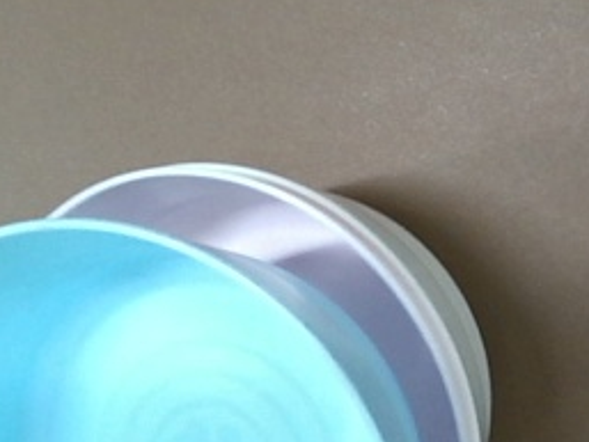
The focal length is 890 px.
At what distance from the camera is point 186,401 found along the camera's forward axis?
20.3 cm

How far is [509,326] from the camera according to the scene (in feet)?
0.71

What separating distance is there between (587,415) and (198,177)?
0.386ft

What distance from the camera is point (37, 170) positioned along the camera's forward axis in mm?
282

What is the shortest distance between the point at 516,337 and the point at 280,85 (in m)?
0.09

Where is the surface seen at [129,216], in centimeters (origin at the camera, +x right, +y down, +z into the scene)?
(-4.3, -0.1, 25.0)

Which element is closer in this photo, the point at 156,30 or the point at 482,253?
the point at 482,253

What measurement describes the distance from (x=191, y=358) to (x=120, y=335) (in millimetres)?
16

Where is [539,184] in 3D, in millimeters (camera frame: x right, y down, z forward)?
(59, -9, 210)

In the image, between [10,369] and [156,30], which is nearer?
[10,369]

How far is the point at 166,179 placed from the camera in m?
0.25

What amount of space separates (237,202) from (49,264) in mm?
63

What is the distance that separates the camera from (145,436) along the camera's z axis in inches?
8.12

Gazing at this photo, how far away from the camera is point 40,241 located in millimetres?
171

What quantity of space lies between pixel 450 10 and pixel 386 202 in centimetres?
5.1

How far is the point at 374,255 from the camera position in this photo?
200 millimetres

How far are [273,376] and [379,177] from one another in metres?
0.06

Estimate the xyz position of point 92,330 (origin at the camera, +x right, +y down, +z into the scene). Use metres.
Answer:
(-0.043, 0.024, 0.205)

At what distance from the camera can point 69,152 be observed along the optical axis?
276mm

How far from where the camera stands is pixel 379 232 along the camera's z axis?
0.21 meters
